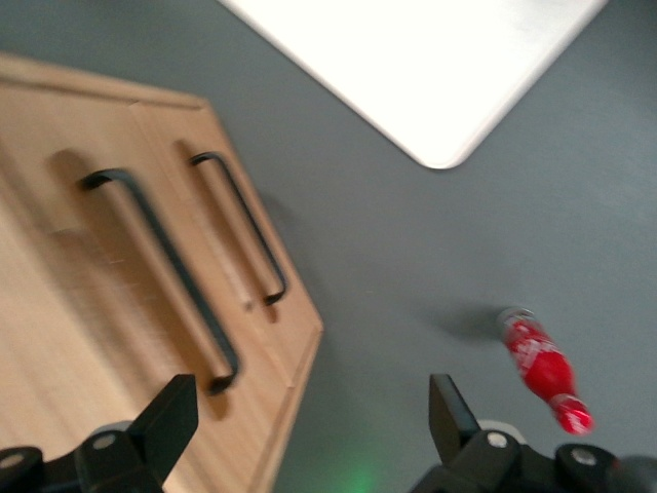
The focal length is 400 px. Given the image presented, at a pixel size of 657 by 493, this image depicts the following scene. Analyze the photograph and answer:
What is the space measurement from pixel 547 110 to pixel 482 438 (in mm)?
461

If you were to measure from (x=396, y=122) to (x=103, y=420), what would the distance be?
0.411 meters

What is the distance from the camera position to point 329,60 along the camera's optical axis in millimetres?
463

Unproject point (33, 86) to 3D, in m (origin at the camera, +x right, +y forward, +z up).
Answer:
(-0.184, 0.241, 0.099)

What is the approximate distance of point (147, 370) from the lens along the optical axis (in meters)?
0.237

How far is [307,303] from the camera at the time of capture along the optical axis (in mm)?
545

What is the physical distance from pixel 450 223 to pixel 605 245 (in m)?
0.192

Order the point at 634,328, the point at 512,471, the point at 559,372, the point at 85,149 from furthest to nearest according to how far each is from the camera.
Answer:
the point at 634,328 → the point at 559,372 → the point at 85,149 → the point at 512,471

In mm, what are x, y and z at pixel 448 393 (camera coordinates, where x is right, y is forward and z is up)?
(35, 121, -45)

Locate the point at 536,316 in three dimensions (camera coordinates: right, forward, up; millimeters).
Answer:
(271, 525, -93)

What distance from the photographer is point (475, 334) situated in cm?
54.2

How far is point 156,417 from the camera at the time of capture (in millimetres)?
112

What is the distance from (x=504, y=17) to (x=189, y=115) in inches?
14.24

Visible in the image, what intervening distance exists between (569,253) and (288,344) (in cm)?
36.6

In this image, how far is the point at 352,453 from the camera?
0.631m

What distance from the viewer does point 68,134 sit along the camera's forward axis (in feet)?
0.826

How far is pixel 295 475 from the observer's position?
0.663 meters

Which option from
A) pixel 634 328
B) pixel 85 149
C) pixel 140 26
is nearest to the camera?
pixel 85 149

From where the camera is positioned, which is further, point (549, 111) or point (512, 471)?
point (549, 111)

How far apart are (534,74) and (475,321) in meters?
0.314

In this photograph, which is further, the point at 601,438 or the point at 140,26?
the point at 601,438

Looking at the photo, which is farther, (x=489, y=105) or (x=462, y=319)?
(x=462, y=319)

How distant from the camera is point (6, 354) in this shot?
188mm
